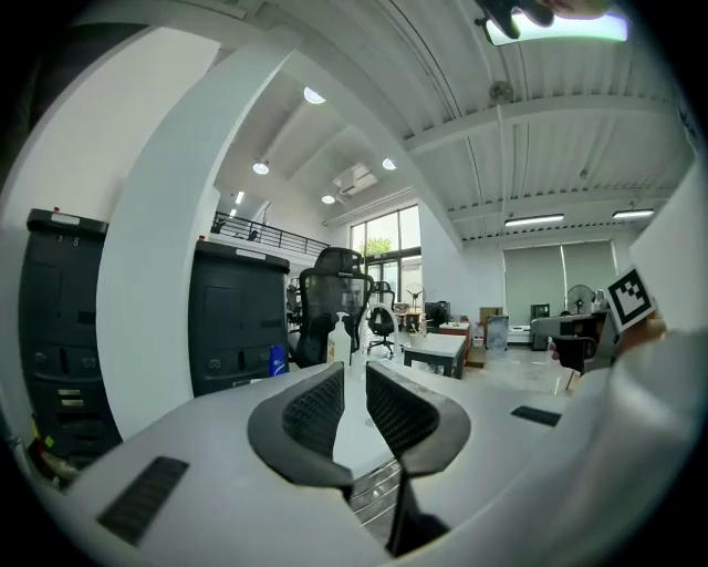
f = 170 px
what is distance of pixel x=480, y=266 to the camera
Depth: 4.09 metres.
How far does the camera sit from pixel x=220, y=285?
Around 0.58 metres.
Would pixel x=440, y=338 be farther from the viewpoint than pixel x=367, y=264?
No.
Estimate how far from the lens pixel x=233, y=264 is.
Around 0.62 metres.
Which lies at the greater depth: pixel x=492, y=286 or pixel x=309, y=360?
Pixel x=492, y=286, I'd say.
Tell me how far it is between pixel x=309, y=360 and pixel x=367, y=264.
It comes to 6.12 metres.
